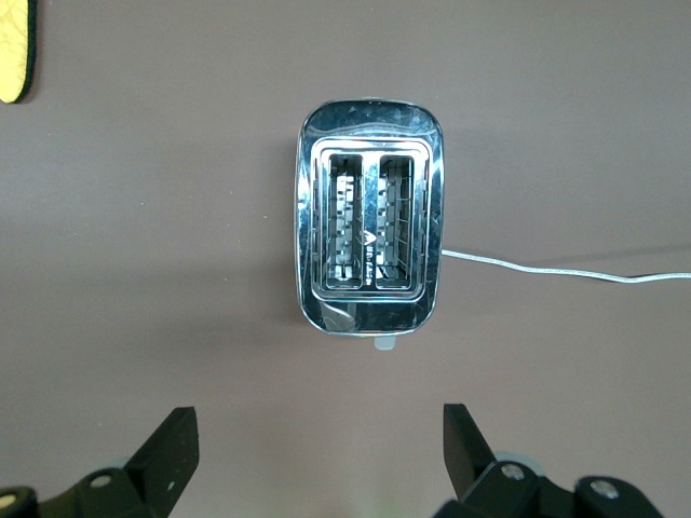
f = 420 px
**Question:** distance camera the spot at (37,283)
[mm] Answer in a sentence.
**Answer:** I'd say 612mm.

**Question:** Tell me how far into the scene the spot at (438,310) sits, measured from the camera. [mm] Tell me briefly.
**Answer:** About 633mm from the camera.

**Question:** If you measured from the camera, would the toaster at (369,232) or the spot at (449,113) be closer? Answer in a sentence.
**Answer:** The toaster at (369,232) sits closer.

